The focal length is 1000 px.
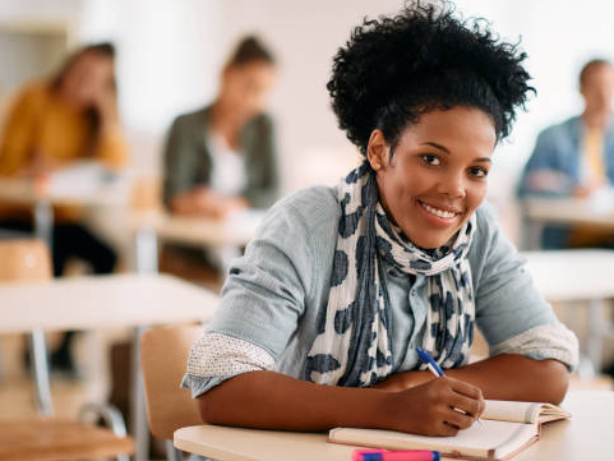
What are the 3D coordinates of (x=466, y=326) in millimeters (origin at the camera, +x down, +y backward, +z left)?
(143, -1493, -238)

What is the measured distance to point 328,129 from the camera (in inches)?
262

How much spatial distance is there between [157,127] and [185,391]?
20.5ft

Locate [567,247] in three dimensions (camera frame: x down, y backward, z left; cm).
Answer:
(7, -409, -107)

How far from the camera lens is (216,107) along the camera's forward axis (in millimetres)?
4059

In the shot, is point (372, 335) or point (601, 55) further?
point (601, 55)

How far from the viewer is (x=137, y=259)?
3639 millimetres

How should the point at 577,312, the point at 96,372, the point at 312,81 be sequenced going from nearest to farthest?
the point at 96,372 → the point at 577,312 → the point at 312,81

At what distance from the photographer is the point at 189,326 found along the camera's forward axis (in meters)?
1.69

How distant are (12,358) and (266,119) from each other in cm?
174

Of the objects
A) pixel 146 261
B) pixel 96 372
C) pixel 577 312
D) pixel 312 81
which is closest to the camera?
pixel 146 261

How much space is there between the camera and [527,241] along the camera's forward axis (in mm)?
4100

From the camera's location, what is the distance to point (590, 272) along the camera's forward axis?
2791 millimetres

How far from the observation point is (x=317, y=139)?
6.72 metres

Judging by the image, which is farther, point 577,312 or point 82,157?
point 577,312

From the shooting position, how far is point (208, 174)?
4.05 meters

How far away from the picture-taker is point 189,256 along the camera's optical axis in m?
4.06

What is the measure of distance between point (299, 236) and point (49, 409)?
1.63 m

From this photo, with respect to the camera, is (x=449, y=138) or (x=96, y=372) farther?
(x=96, y=372)

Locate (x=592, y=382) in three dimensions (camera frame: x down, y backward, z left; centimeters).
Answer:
(39, -259, -74)

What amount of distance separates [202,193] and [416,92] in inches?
102

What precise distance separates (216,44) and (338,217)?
6.04m

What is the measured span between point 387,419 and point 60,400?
2.99m
